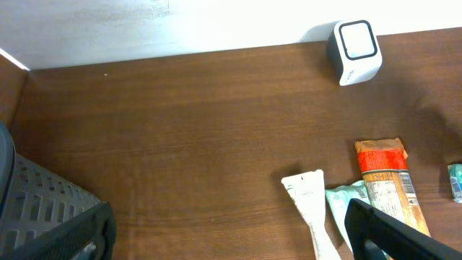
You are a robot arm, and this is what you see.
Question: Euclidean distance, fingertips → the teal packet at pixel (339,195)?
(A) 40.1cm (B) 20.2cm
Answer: (A) 40.1cm

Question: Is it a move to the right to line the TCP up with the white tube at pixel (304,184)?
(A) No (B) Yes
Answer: (B) Yes

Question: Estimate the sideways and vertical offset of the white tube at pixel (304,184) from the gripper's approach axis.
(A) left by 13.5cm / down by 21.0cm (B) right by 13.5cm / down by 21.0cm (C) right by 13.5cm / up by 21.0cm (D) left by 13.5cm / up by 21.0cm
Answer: (B) right by 13.5cm / down by 21.0cm

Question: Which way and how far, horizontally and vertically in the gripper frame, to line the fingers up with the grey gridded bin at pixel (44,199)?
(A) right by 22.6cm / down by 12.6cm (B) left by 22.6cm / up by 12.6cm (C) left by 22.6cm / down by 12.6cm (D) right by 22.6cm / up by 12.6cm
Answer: (C) left by 22.6cm / down by 12.6cm

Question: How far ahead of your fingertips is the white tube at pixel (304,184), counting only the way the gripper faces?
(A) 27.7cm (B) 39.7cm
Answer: (A) 27.7cm

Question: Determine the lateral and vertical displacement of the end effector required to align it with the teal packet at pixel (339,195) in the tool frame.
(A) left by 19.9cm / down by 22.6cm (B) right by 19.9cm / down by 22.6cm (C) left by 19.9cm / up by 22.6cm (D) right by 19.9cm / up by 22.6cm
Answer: (B) right by 19.9cm / down by 22.6cm

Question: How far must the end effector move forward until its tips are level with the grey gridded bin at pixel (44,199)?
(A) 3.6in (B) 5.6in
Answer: (B) 5.6in

